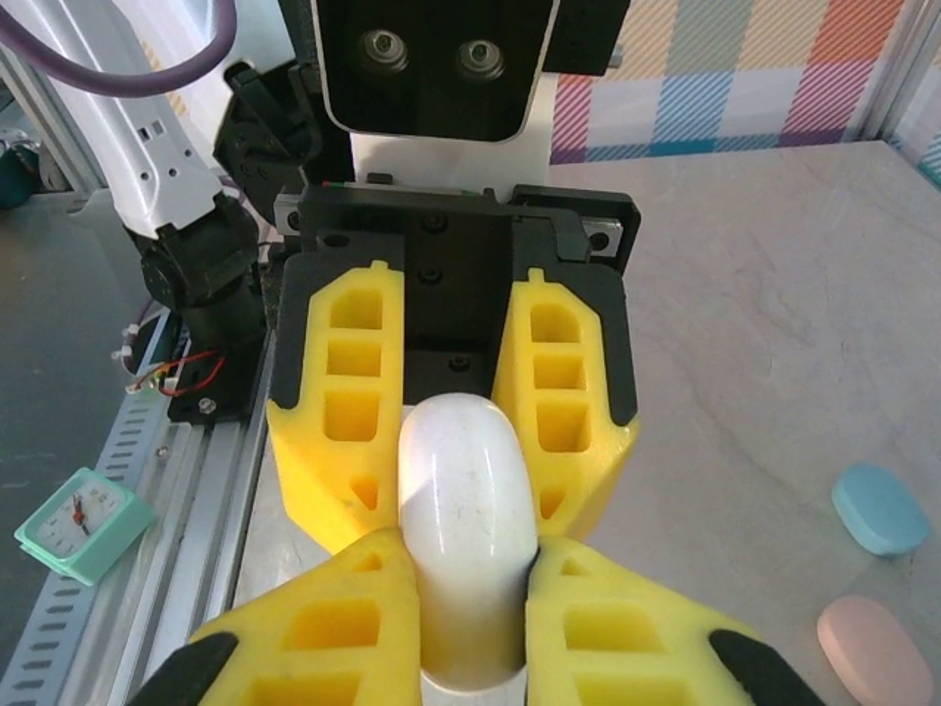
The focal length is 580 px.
1. Would the pink oval pebble at pixel [871, 650] be left of centre in a horizontally flipped copy of this image?
yes
2. Suppose the image is mirrored so that its top and bottom trade places. Is the pink oval pebble at pixel [871, 650] then on the right or left side?
right
3. Reading the photo left to right like a line of English text, do you come to the pale blue oval pebble at pixel [877, 508] after or before the photo's centre?
after
4. If a horizontal line swept up the image from its bottom edge, which would it touch first, the pale blue oval pebble at pixel [877, 508] or the pink oval pebble at pixel [871, 650]?
the pink oval pebble
